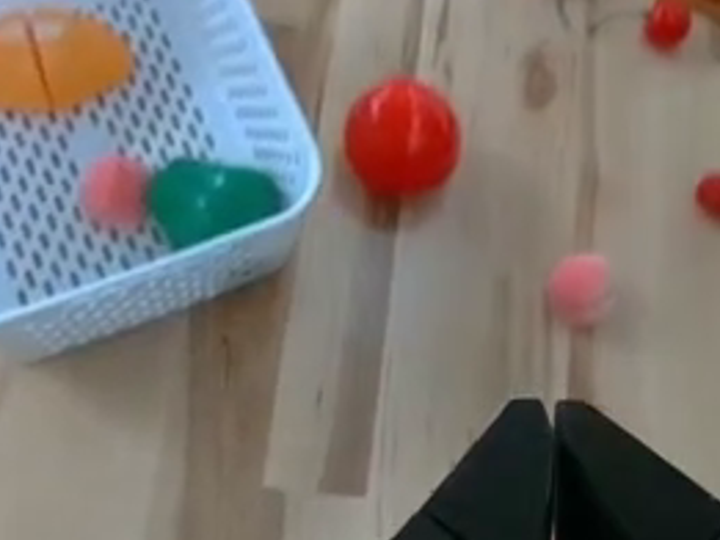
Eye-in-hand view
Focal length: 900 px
What's the distance from my viewpoint to point <86, 59> (m)? Number only. -> 0.419
What's the distance from my viewpoint to point <337, 453> (m)? Number only. -> 0.393
What's the distance from my viewpoint to point <348, 150> (m)? Number only. -> 0.421
What's the distance from my viewpoint to point <23, 241> (m)? Number only. -> 0.411
